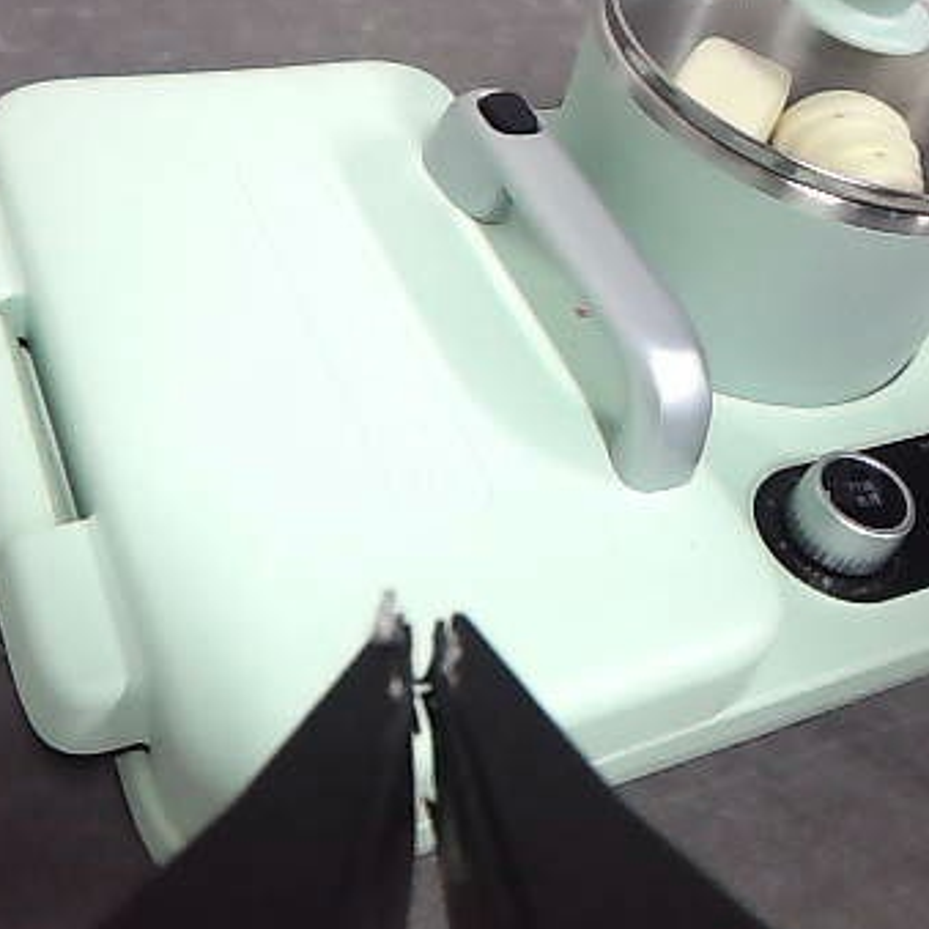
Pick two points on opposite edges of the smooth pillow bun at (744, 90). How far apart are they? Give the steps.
True size ≈ 3.7 cm
Opposite edges: (688, 59), (782, 111)
Size in pixels = √((782 - 688)² + (111 - 59)²) = 107 px
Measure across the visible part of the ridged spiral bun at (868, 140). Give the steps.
True size ≈ 4.6 cm
Opposite edges: (783, 116), (920, 155)
Size in pixels = √((920 - 783)² + (155 - 116)²) = 142 px
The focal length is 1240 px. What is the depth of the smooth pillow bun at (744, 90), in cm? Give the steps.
Distance from the camera = focal length · true size / size in pixels = 1240 · 3.7 / 107 = 42.9 cm
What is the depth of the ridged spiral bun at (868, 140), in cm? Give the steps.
Distance from the camera = focal length · true size / size in pixels = 1240 · 4.6 / 142 = 40.2 cm
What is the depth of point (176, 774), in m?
0.27
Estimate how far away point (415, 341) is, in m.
0.35
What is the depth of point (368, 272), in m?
0.37
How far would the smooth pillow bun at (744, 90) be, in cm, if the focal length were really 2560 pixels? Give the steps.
Distance from the camera = focal length · true size / size in pixels = 2560 · 3.7 / 107 = 88.5 cm
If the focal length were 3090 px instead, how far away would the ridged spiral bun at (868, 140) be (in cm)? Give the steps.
Distance from the camera = focal length · true size / size in pixels = 3090 · 4.6 / 142 = 100.1 cm
